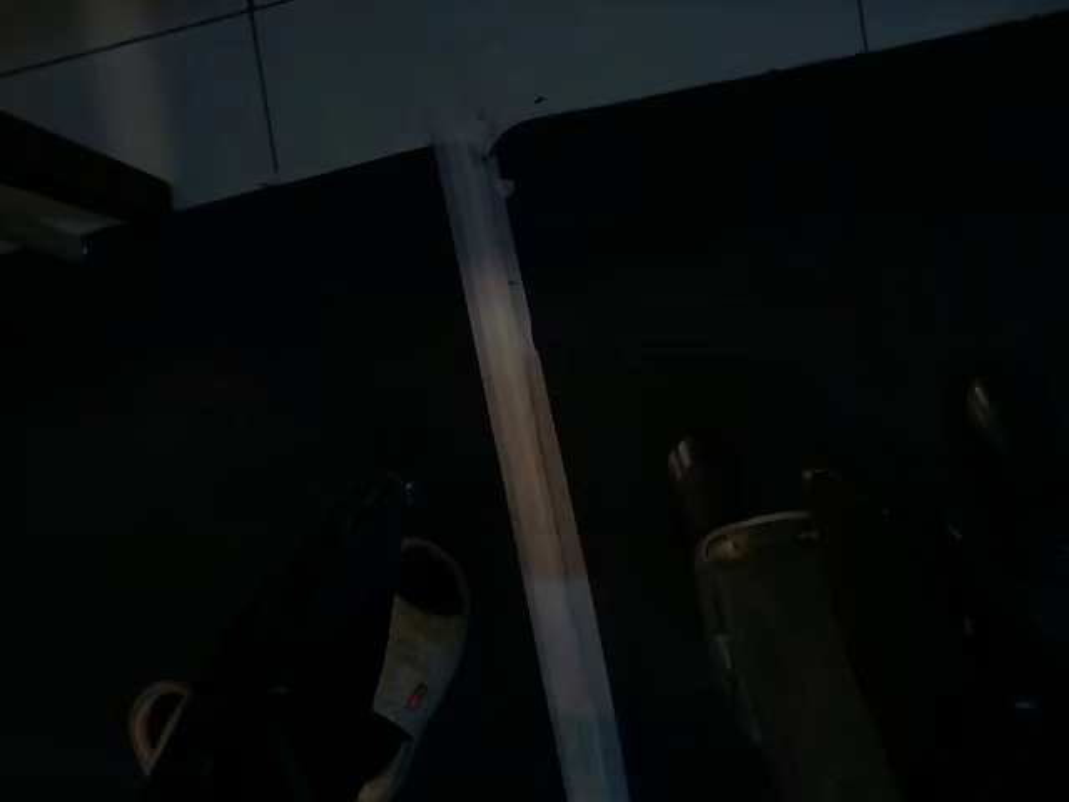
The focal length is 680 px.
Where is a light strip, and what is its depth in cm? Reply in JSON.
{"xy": [526, 502], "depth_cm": 67.8}
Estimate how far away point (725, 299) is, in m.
0.645
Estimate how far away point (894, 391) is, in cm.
62.8
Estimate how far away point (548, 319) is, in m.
0.670
